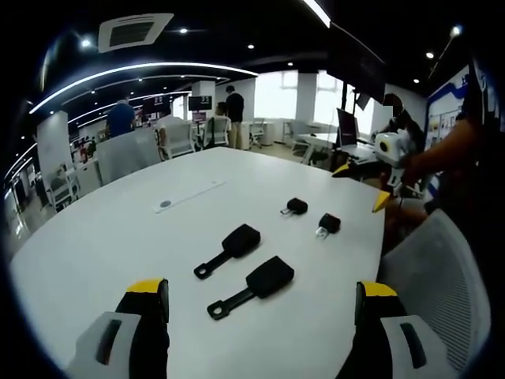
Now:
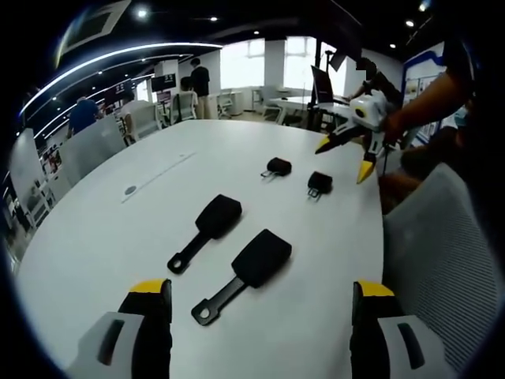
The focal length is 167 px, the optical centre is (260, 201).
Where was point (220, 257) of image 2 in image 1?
[237, 272]
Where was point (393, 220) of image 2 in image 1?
[390, 260]
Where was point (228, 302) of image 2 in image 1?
[237, 306]
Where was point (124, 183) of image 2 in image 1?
[158, 196]
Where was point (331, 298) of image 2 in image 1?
[319, 316]
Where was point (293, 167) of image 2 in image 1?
[308, 208]
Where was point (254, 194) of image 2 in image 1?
[272, 227]
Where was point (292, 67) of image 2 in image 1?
[322, 102]
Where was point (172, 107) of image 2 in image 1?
[206, 130]
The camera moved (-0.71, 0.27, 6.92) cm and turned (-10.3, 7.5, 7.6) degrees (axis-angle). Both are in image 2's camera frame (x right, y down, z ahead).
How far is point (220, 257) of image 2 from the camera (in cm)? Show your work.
Same point in image 1: (237, 272)
Lens distortion: too large to triangulate
Depth ~ 22.6 cm
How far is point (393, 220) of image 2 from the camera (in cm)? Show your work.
Same point in image 1: (390, 260)
Lens distortion: too large to triangulate
Depth ~ 26.0 cm
